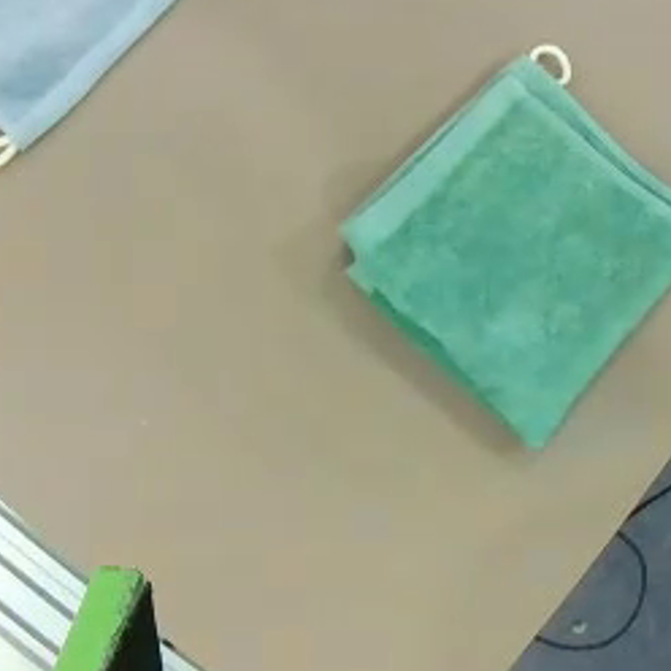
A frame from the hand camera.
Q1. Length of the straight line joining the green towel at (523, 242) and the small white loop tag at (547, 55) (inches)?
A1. 5.3 inches.

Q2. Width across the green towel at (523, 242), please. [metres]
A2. 0.167 metres.

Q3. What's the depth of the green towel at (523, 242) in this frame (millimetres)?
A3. 588 millimetres.

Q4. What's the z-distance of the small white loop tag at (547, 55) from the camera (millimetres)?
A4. 627 millimetres.

